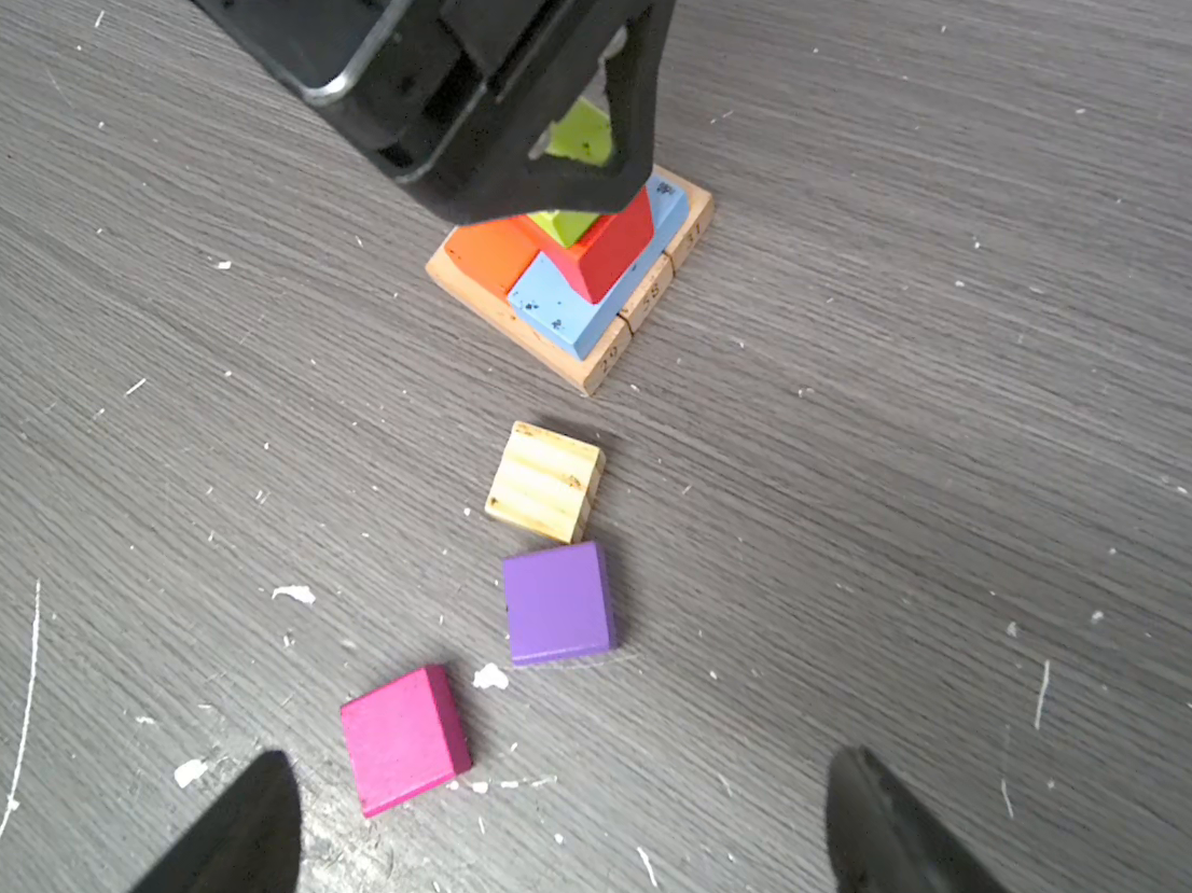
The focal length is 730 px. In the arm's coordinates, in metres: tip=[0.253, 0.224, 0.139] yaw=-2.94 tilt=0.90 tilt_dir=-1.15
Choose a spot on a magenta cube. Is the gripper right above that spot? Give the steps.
Magenta cube: pixel (404, 731)
Going straight down, the gripper lands at: (678, 730)
Gap right in the image ≈ -0.077 m
Gap up in the image ≈ 0.001 m
Image right, in the arm's axes = (cos(yaw), sin(yaw)) = (cos(-2.94), sin(-2.94)) = (-0.980, -0.200)
Image up, in the arm's axes = (-sin(yaw), cos(yaw)) = (0.200, -0.980)
Move = gap right × image right + gap up × image up = -0.077 × (-0.980, -0.200) + 0.001 × (0.200, -0.980) = (0.076, 0.014) m
Goal = tip + move = (0.253, 0.224) + (0.076, 0.014) = (0.329, 0.238) m
Distance to move = √(0.076² + 0.014²) = 0.077 m
Lined up (within 0.02 m)? 0.077 ≥ 0.02, so no
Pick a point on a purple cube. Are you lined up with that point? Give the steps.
Purple cube: pixel (555, 584)
Going straight down, the gripper lands at: (678, 730)
Gap right in the image ≈ -0.031 m
Gap up in the image ≈ 0.037 m
Image right, in the arm's axes = (cos(yaw), sin(yaw)) = (cos(-2.94), sin(-2.94)) = (-0.980, -0.200)
Image up, in the arm's axes = (-sin(yaw), cos(yaw)) = (0.200, -0.980)
Move = gap right × image right + gap up × image up = -0.031 × (-0.980, -0.200) + 0.037 × (0.200, -0.980) = (0.038, -0.030) m
Goal = tip + move = (0.253, 0.224) + (0.038, -0.030) = (0.291, 0.194) m
Distance to move = √(0.038² + (-0.030)²) = 0.048 m
Lined up (within 0.02 m)? 0.048 ≥ 0.02, so no
